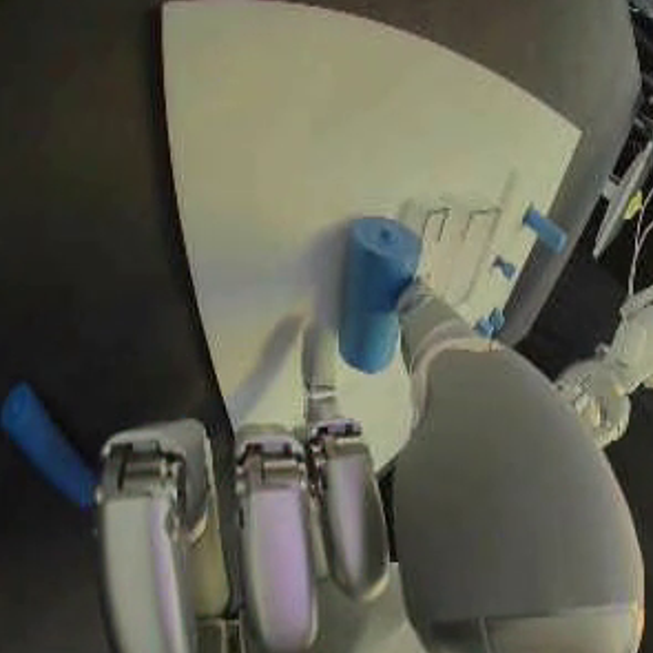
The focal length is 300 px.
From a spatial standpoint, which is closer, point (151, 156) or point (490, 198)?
point (151, 156)

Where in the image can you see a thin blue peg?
[40,443]

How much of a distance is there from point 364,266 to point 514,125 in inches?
6.02

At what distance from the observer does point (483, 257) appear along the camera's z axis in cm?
23.8

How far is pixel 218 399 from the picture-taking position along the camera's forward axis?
0.497 feet

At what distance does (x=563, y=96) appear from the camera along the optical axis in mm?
188

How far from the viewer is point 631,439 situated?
90.4cm

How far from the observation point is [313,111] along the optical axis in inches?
4.04

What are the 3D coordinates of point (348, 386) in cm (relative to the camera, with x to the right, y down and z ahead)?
(1.6, 3.6, 22.2)

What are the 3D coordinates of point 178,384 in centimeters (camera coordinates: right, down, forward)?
(-6.9, 1.9, 13.1)

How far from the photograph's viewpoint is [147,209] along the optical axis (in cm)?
9.0

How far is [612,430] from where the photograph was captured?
0.247 meters

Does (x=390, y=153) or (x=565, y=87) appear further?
(x=565, y=87)

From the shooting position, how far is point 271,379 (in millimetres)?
164

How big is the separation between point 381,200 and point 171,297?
0.099 meters

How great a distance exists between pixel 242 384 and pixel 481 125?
0.180 metres

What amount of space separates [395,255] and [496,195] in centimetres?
14.2

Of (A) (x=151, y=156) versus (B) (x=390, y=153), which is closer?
(A) (x=151, y=156)
